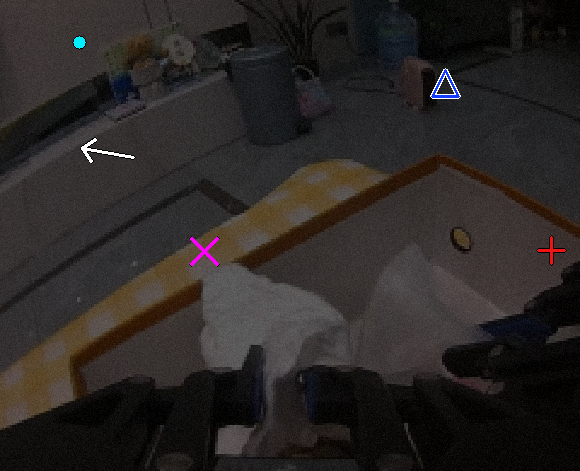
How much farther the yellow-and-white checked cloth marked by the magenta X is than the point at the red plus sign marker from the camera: 0.169 m.
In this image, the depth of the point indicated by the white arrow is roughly 1.189 m.
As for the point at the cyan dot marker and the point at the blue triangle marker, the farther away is the point at the blue triangle marker.
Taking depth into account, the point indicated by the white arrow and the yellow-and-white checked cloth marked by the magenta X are 1.102 m apart.
